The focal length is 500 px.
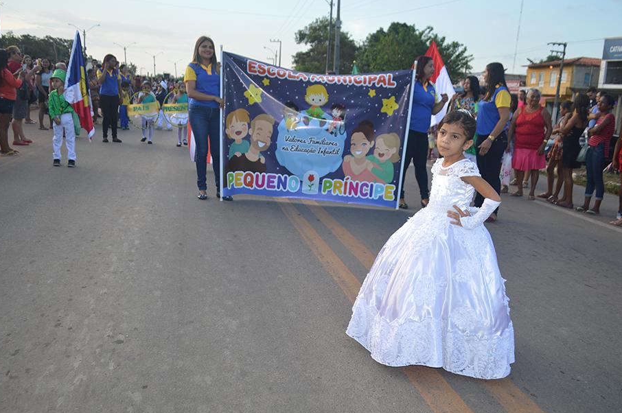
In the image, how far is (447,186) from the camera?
330cm

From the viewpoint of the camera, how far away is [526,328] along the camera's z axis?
3804 millimetres

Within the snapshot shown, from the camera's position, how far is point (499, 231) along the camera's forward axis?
6.63 meters

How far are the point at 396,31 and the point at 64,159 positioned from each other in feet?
240

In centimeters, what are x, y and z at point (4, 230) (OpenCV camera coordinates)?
(-322, 26, 536)

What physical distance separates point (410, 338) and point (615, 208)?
25.7 feet

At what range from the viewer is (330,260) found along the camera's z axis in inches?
197

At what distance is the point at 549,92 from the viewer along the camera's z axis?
2532 inches

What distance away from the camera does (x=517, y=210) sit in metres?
8.10

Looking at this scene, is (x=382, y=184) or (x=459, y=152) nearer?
(x=459, y=152)

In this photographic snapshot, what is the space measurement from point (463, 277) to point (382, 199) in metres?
4.35

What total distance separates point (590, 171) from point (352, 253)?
213 inches

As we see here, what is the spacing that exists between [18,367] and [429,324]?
2381mm

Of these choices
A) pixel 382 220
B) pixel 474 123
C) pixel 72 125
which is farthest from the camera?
pixel 72 125

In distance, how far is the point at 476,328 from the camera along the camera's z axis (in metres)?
2.98

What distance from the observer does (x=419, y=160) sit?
7.41 metres

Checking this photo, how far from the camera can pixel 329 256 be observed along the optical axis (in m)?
5.14

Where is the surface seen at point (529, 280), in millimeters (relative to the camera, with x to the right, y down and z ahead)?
(2145, 723, 4863)

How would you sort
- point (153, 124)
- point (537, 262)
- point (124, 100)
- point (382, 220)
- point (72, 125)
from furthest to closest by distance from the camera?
point (124, 100), point (153, 124), point (72, 125), point (382, 220), point (537, 262)

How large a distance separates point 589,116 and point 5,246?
31.2 ft

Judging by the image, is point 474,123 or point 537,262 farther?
point 537,262

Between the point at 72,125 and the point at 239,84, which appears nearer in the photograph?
the point at 239,84

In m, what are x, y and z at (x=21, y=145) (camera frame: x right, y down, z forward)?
(-6.41, -1.36, 11.28)
